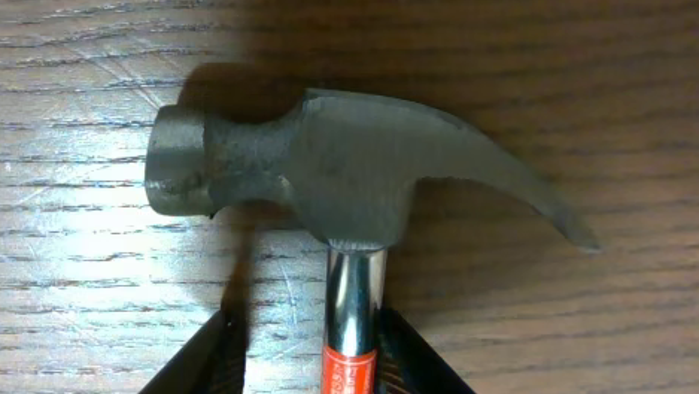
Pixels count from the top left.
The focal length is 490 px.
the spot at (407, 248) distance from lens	0.091 metres
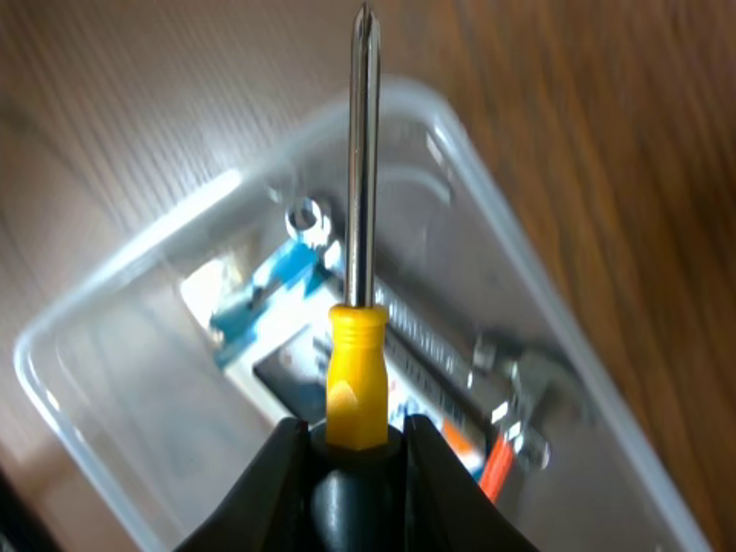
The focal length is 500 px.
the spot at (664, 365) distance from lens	0.239 metres
